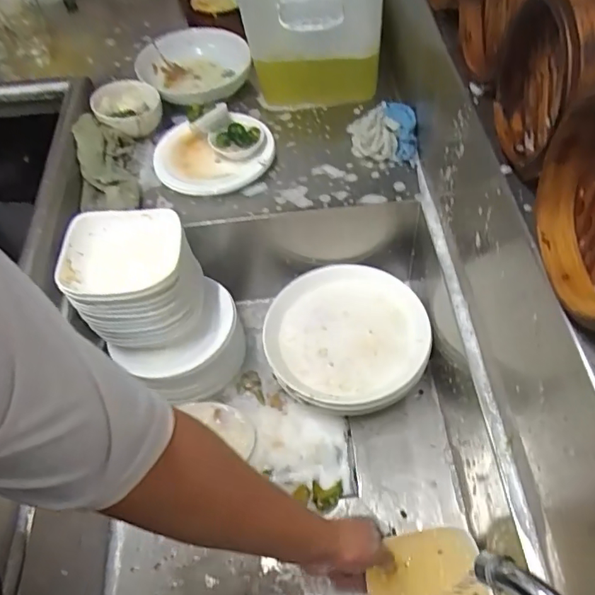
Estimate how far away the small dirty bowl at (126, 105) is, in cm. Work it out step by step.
Endpoints: (90, 108), (162, 108)
Physical size ≈ 12.4 cm
Size in the image = 162 - 90 = 72 px
Focal length ≈ 510 px
Depth = focal length · physical size / size in the image = 510 · 12.4 / 72 = 87.8 cm
